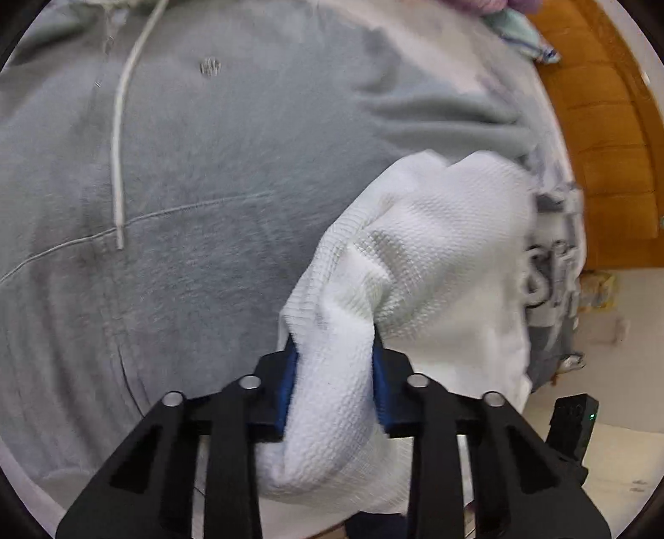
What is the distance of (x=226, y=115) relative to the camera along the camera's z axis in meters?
0.126

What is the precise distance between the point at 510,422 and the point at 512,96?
0.629 metres

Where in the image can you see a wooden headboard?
[608,144]

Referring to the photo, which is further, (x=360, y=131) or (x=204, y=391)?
(x=360, y=131)

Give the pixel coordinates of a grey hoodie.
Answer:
(198, 173)

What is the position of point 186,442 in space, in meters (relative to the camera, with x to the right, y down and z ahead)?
(-0.041, 0.049, 0.052)

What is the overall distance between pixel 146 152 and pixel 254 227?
0.076m

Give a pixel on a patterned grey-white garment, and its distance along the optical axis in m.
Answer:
(553, 266), 0.207 m

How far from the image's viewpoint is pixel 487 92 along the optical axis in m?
0.303

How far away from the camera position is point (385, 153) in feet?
0.594

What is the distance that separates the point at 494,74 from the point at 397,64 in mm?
337

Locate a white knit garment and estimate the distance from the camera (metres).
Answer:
[418, 258], 0.114 metres

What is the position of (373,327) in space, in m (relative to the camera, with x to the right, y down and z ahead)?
(0.017, 0.024, 0.104)

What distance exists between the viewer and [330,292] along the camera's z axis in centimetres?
10.6

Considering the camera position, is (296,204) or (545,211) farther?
(545,211)

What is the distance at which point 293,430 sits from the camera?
6.7 centimetres

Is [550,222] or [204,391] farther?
[550,222]

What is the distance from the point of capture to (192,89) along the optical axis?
0.364 ft

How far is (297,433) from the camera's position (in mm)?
66

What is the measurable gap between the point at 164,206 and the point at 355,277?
101 millimetres

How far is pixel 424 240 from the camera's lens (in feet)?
0.380
